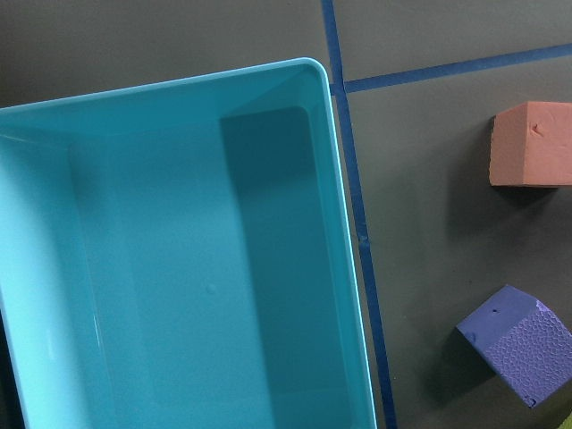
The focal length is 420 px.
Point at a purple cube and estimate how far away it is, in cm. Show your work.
Position in the image: (525, 343)
Opposite edges: (493, 369), (555, 315)
Apparent span = √((555 - 493)² + (369 - 315)²) = 82 px
True span ≈ 6.2 cm
Depth = focal length · true span / apparent span = 420 · 6.2 / 82 = 31.8 cm
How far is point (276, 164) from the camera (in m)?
0.368
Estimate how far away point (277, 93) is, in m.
0.320
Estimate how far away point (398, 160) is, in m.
0.367
